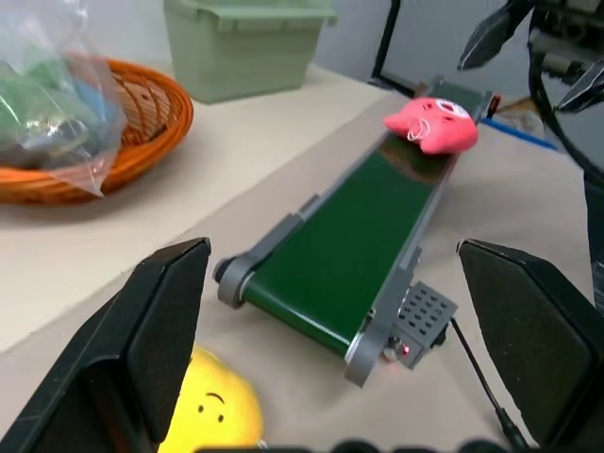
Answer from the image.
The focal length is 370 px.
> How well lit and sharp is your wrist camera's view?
The scene is evenly and brightly lit, and mostly clear with slight softness.
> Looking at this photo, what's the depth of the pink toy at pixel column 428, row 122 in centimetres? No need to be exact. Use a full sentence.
Relative to the camera, the pink toy at pixel column 428, row 122 sits at a depth of 38 centimetres.
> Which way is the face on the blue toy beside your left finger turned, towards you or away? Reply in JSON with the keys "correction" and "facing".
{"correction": "the toy beside the left finger is yellow, not blue", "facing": "towards you"}
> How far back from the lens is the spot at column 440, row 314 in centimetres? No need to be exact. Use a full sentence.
The depth of the spot at column 440, row 314 is 28 centimetres.
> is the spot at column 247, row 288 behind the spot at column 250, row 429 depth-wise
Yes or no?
Yes
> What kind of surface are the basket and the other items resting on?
A light beige tabletop
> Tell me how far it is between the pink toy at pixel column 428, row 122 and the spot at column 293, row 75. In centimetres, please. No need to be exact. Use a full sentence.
From the pink toy at pixel column 428, row 122 to the spot at column 293, row 75 it is 38 centimetres.
